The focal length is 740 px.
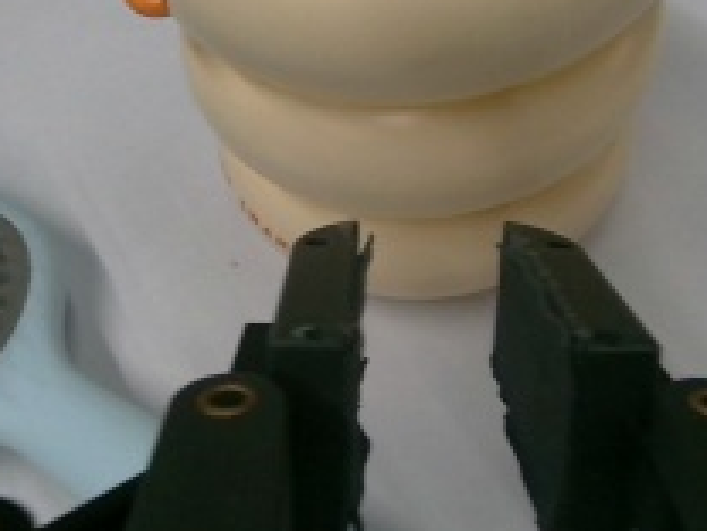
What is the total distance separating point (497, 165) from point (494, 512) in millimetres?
72

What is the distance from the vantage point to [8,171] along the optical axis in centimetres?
22.0

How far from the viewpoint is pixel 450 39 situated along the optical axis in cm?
10.9

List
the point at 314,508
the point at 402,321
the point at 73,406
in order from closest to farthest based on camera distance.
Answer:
the point at 314,508
the point at 73,406
the point at 402,321

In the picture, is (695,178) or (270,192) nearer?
(270,192)

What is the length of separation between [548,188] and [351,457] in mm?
91

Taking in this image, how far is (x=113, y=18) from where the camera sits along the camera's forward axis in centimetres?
25.1

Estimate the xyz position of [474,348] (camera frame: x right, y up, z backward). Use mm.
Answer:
(28, -19, -174)

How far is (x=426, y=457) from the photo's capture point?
0.533ft

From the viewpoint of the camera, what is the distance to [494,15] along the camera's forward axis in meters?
0.11

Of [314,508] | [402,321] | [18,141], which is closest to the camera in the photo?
[314,508]

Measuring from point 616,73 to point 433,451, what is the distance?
87 millimetres

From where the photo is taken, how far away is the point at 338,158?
13.6cm

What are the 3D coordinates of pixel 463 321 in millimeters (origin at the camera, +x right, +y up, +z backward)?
(26, -13, -178)

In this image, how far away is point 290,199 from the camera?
0.16 m

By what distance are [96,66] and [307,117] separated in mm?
137

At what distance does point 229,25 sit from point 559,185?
2.99 inches

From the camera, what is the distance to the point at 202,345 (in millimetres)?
182

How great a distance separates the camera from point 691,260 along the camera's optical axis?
0.18 meters

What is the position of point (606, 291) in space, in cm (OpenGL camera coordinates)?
(2.9, -0.3, -8.6)

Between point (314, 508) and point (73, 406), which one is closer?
point (314, 508)

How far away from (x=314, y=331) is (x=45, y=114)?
0.19m
